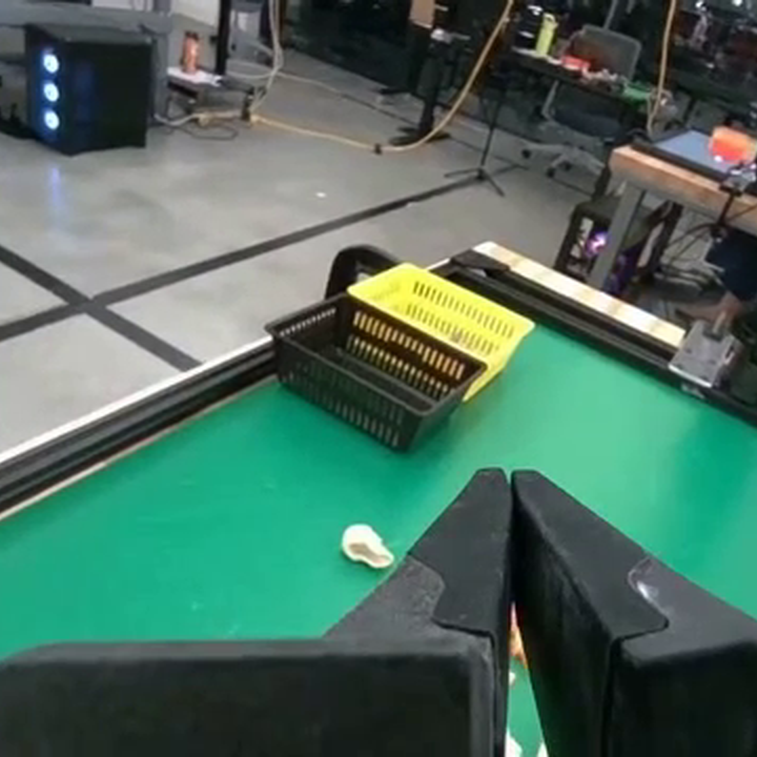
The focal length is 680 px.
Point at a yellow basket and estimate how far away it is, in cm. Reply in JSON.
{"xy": [408, 293], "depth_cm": 68.7}
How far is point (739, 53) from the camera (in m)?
3.594
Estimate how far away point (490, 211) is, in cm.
359.4
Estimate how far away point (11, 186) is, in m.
2.398
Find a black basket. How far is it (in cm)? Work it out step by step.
Pixel: (377, 358)
Edge pixels: (285, 317), (449, 412)
Size in the image = √((449 - 285)² + (412 - 317)²) = 190 px
Real size ≈ 15.6 cm
Depth = focal length × real size / size in the image = 680 × 15.6 / 190 = 55.8 cm
